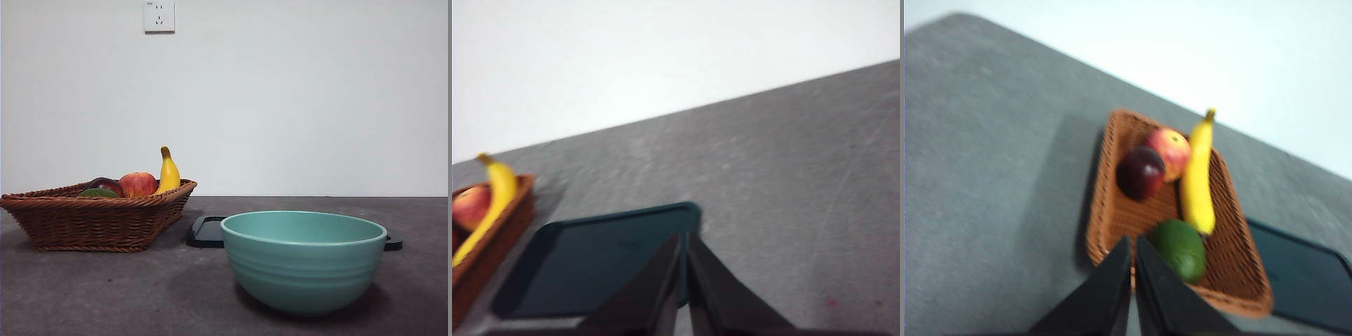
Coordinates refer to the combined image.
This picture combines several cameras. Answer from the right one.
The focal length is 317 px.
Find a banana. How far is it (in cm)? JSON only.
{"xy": [1197, 175], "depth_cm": 43.9}
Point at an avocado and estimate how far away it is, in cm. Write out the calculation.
Position in the image: (1182, 249)
Endpoints: (1160, 222), (1204, 272)
Span in pixels = √((1204 − 1160)² + (272 − 222)²) = 67 px
True span ≈ 6.5 cm
Distance = focal length × true span ÷ span in pixels = 317 × 6.5 ÷ 67 = 30.8 cm
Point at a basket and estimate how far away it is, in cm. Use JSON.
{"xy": [1103, 202], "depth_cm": 30.7}
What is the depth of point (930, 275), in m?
0.252
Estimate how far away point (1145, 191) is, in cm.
39.3
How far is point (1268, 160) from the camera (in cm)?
75.3
